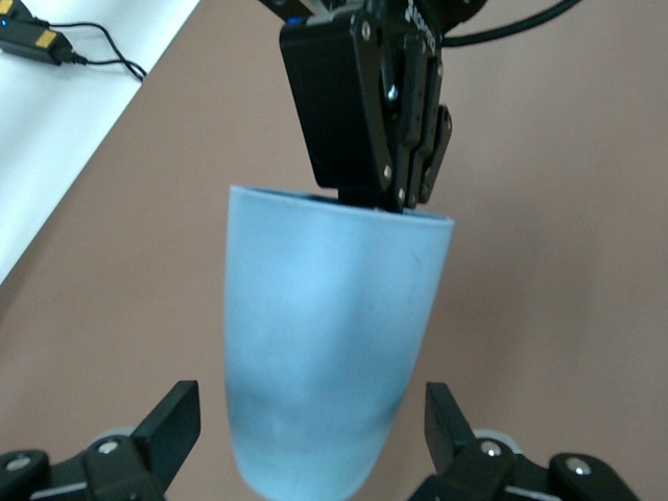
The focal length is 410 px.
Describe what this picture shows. A black robotic gripper reaches down to the rim of a light blue cup against a tan background, with the black fingers of another gripper at the bottom edge.
Is it more than 6cm from the camera to the cup @ 329,334? yes
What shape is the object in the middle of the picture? Round and tapered, narrower at the bottom
Please report the distance between the lens and pixel 389,220. Measure in cm. 12.6
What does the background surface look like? It is a plain brownish-tan surface, with a white area at the upper left.
Of pixel 575,174 and pixel 532,425, which sits deeper in the scene? pixel 575,174
Depth of pixel 177,449 from the viewer in cm? 13.2
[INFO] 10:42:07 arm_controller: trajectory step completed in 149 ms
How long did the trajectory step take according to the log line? The trajectory step took 149 ms.
